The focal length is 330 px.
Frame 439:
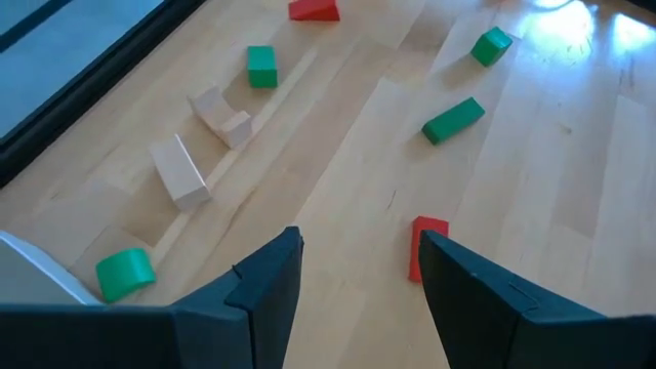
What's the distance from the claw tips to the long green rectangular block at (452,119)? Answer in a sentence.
It's 31.1 centimetres.
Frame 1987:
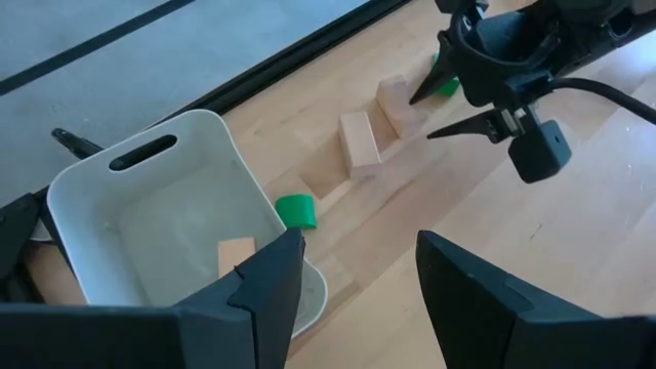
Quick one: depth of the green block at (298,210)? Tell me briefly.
Around 31.7 centimetres.
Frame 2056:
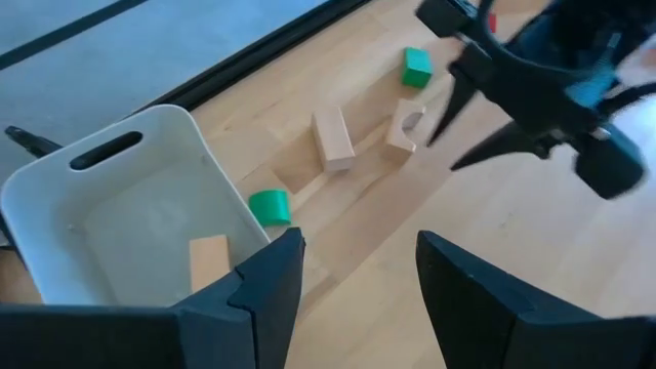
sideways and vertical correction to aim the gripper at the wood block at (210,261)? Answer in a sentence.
The offset is 10.4 centimetres left and 8.6 centimetres down.
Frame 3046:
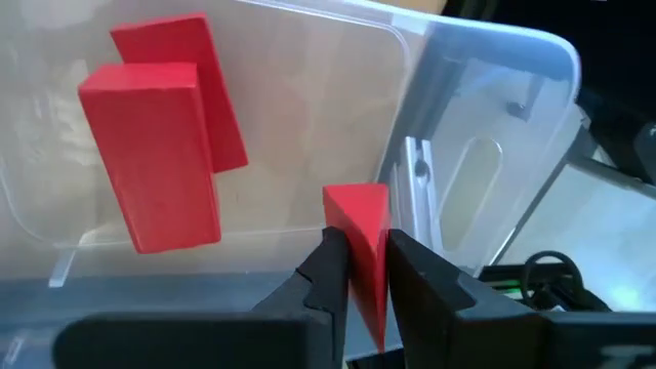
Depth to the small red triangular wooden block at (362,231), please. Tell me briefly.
Around 8.9 centimetres.
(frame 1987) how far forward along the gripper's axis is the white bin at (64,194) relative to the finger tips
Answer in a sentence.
It's 13.5 centimetres.
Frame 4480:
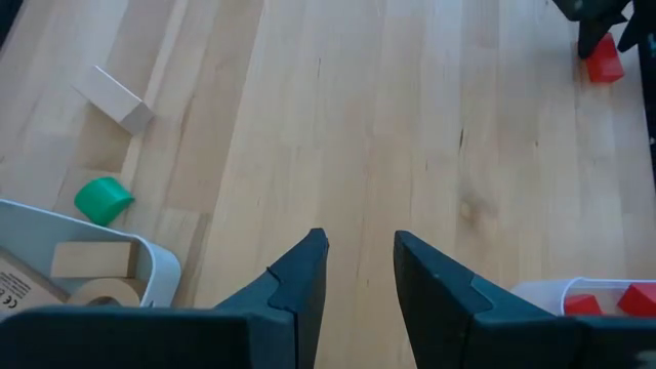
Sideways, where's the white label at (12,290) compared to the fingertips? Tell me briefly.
Just about 26.0 centimetres left.
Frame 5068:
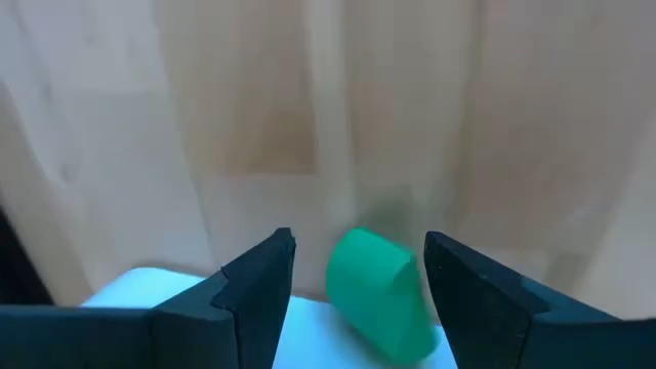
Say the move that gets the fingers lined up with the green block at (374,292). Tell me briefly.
0.4 centimetres right and 1.2 centimetres down.
